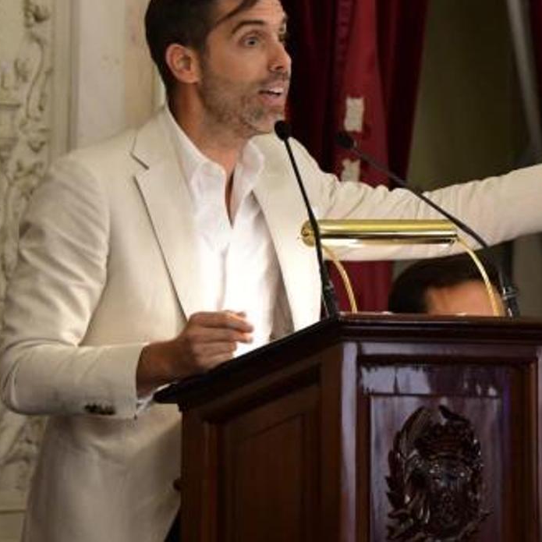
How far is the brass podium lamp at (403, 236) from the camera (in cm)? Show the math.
Endpoints: (303, 225), (504, 314)
True size ~ 38.4 cm
Apparent size = sqrt((504 - 303)**2 + (314 - 225)**2) = 220 px
Focal length ~ 3830 px
Depth = focal length * true size / apparent size = 3830 * 38.4 / 220 = 668.5 cm
